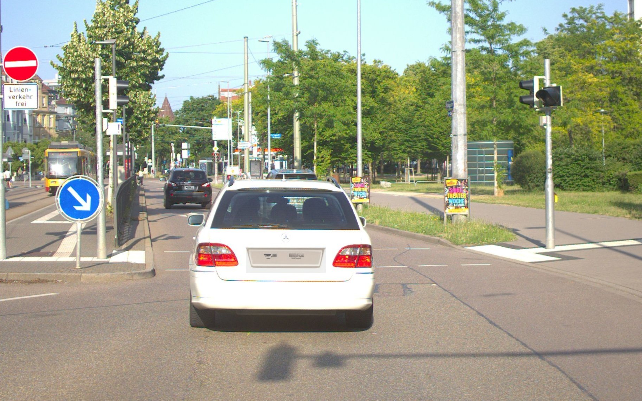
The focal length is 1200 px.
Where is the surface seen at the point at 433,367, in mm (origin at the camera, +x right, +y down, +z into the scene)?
(873, 1286, 9319)

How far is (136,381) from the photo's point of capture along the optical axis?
8600 mm

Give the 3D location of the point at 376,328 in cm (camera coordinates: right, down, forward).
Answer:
(52, 119, 1129)

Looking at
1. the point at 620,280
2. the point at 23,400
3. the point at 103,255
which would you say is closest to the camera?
the point at 23,400

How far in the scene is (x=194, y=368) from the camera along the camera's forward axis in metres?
9.21

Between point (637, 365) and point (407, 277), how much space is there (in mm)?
7868

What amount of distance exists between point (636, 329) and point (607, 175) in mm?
45161

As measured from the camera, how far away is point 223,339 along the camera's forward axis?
427 inches

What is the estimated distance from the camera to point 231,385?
8.54 m

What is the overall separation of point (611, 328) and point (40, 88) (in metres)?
12.3

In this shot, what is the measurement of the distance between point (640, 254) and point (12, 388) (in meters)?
13.2

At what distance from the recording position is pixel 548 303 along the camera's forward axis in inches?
540

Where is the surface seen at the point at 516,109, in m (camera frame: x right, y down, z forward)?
(7.75, -3.59, 47.68)

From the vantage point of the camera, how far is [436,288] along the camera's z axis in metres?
15.4

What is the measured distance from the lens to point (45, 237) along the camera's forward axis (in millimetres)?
24150

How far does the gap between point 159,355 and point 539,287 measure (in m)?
7.06

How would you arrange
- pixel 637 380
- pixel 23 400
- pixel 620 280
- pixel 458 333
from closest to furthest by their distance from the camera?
pixel 23 400, pixel 637 380, pixel 458 333, pixel 620 280

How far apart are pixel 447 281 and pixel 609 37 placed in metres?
66.5

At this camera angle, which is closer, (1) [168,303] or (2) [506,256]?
(1) [168,303]

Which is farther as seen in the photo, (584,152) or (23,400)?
(584,152)

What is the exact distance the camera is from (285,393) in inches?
324

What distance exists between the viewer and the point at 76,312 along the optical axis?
1282cm
